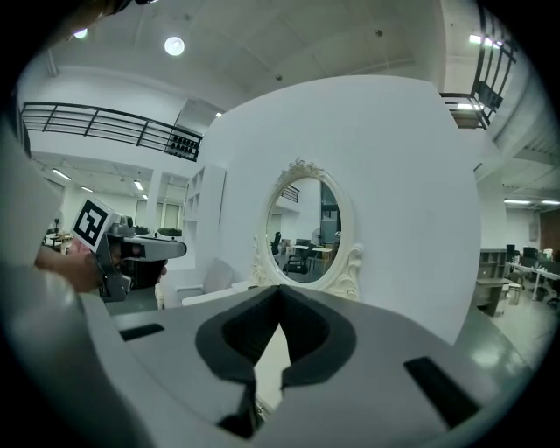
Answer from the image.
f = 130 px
Find the depth of the spot at pixel 201,187. Tell me briefly.
About 49.7in from the camera.
Does the spot at pixel 206,183 or the spot at pixel 357,259 sit farther from the camera? Tell me briefly.
The spot at pixel 206,183, I'd say.
Depth of the spot at pixel 341,216 from the viewer? Tell me briefly.
Maybe 20.9in.
Give the 3D distance separating the spot at pixel 201,187 and the spot at pixel 339,183. Tell me briefly.
About 52.2in apart.
Checking: how far is the spot at pixel 248,273 from the spot at pixel 206,183? Tell me briefly.
Estimated: 41.4in.
how far away is the spot at pixel 203,143 from the camera in this shot
Tell me briefly.
Approximately 104.5in.
Along the viewing direction, how far away is the spot at pixel 339,183? Tell me briefly.
Looks like 22.2in.
